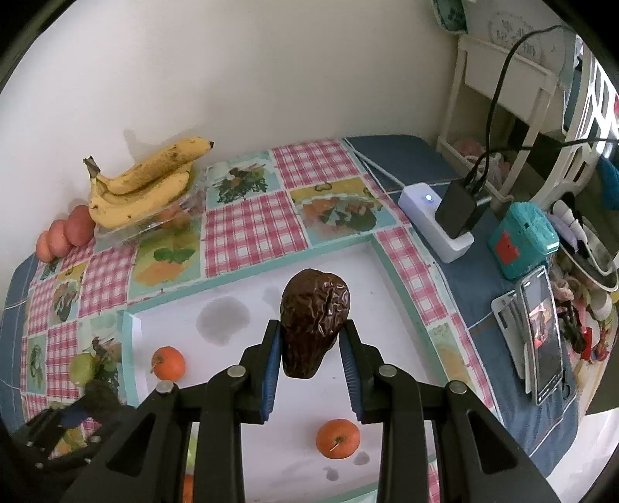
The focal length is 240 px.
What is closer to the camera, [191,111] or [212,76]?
[212,76]

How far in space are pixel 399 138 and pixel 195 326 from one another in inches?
19.37

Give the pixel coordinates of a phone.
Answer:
(541, 333)

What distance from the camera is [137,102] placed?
0.243 meters

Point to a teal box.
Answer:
(524, 240)

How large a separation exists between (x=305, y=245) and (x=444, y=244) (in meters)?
0.168

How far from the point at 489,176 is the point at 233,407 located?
1.751ft

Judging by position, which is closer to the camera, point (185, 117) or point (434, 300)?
point (434, 300)

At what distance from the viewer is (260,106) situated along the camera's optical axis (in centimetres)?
32.9

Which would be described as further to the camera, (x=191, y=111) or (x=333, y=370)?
(x=191, y=111)

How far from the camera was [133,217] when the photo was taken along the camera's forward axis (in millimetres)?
246

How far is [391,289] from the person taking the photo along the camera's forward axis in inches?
9.08

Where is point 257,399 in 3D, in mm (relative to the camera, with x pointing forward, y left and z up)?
(68, 17, -44)

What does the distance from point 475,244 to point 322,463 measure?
1.068 feet

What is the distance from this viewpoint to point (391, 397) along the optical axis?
0.218 ft

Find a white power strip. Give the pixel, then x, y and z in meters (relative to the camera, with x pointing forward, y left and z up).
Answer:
[433,220], at (0.262, -0.154, 0.056)

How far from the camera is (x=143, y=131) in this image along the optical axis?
28.8cm

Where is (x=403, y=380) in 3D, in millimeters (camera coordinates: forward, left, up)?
(71, -33, -40)

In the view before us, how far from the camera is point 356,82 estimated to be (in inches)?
12.88

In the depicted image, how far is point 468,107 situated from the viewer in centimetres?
34.9
